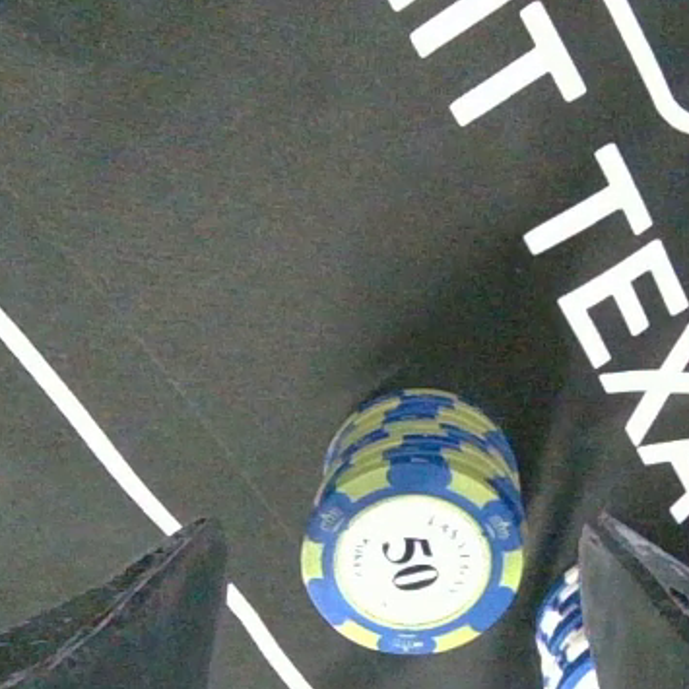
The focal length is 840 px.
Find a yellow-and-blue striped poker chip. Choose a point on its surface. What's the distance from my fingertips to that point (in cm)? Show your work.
Where the fingertips would meet: pixel (399, 530), depth ≈ 14.9 cm
Yellow-and-blue striped poker chip: pixel (410, 554), depth ≈ 15.0 cm
Forward = object depth - fingertip depth = 15.0 - 14.9 = 0.1 cm
Right of the fingertips ≈ 0.2 cm
Down from the fingertips ≈ 0.4 cm
Straight-line distance = √(forward² + right² + down²) = √(0.1² + 0.2² + 0.4²) = 0.5 cm
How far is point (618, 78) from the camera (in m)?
0.146
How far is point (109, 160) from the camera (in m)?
0.151
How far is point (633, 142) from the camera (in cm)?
15.0
